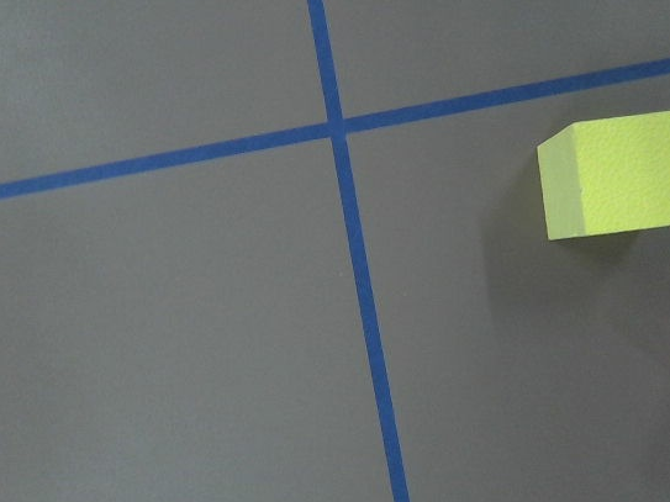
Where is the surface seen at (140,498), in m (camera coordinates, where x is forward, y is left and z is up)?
(0.384, 0.130, -0.165)

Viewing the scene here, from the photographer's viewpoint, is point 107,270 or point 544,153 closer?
point 544,153

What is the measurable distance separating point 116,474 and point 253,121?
25.2 cm

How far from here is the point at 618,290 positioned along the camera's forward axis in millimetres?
370

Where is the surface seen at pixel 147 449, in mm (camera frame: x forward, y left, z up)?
(383, 125, -132)

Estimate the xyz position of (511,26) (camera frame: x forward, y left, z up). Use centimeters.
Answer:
(37.0, -11.5, 14.6)

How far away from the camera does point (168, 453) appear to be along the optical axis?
38.2 cm

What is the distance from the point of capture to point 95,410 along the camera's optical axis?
384mm

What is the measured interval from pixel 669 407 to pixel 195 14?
40.2 cm

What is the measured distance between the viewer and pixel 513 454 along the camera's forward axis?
37.4 centimetres

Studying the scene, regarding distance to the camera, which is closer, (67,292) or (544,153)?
(544,153)

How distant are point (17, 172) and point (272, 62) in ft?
0.61

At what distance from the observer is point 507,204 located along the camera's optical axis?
37.1cm

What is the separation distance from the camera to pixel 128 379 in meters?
0.38

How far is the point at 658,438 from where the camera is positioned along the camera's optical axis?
0.37 m

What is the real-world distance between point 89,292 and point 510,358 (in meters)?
0.28

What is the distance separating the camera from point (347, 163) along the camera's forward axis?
14.77 inches

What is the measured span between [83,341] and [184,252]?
0.09m

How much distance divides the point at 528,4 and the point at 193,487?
386mm

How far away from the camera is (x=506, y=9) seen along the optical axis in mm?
370
